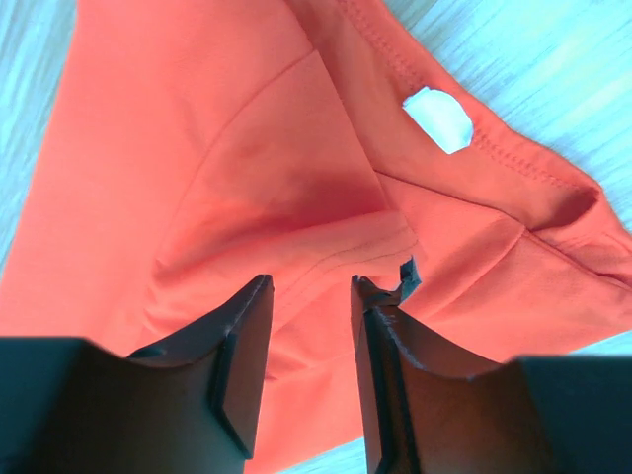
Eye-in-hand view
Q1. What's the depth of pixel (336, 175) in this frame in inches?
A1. approx. 6.4 in

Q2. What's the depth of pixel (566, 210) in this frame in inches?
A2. approx. 6.0 in

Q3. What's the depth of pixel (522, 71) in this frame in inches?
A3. approx. 5.4 in

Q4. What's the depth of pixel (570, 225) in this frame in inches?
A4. approx. 5.9 in

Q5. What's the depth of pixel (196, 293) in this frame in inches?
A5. approx. 7.8 in

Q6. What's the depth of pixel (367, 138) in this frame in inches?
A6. approx. 6.2 in

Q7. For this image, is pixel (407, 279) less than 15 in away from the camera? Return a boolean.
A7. true

